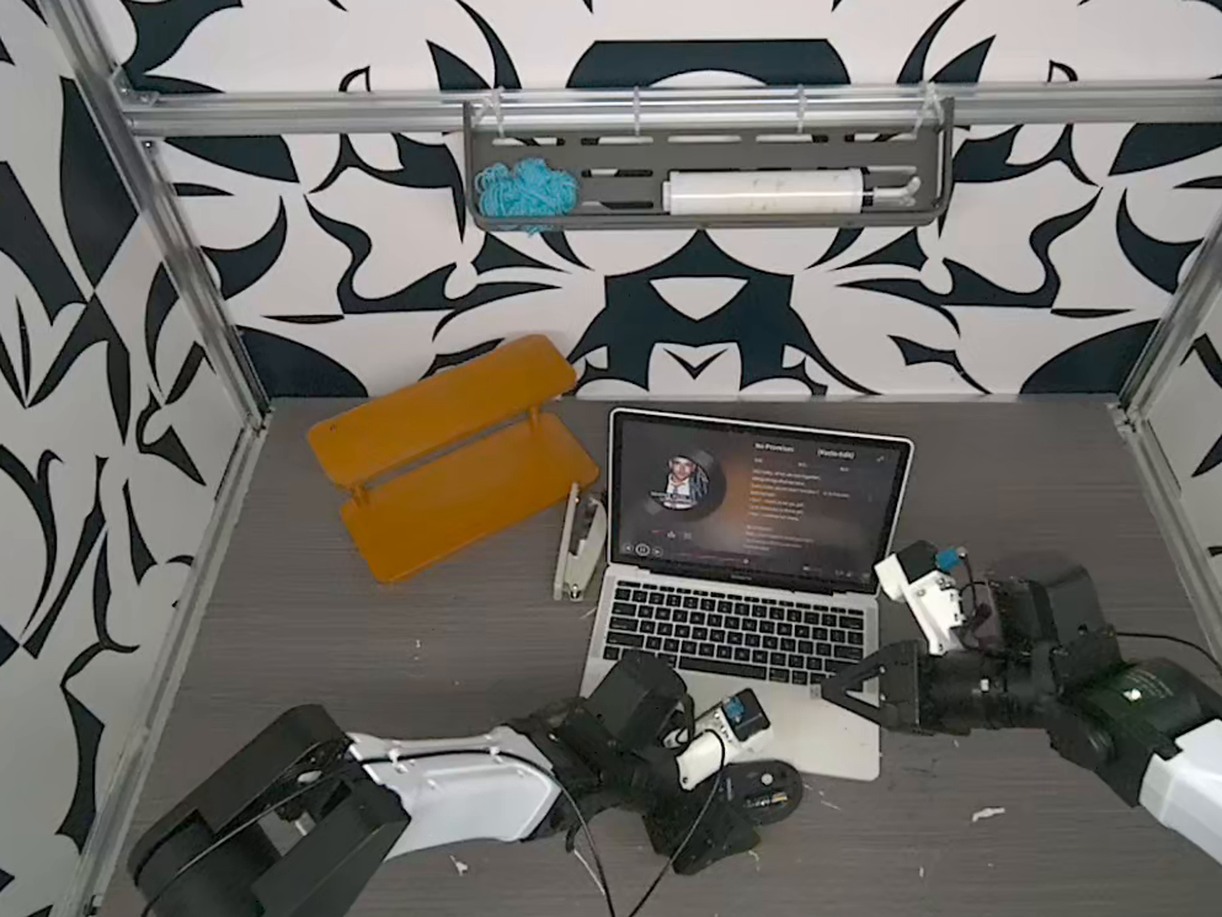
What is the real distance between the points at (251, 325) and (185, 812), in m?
0.82
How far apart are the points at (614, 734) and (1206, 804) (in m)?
0.38
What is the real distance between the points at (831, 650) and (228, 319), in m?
0.82
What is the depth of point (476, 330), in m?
1.16
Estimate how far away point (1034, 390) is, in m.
1.27
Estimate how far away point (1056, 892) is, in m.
0.84
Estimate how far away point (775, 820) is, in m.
0.85
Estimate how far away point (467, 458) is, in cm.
113.8
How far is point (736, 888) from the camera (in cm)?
84.7
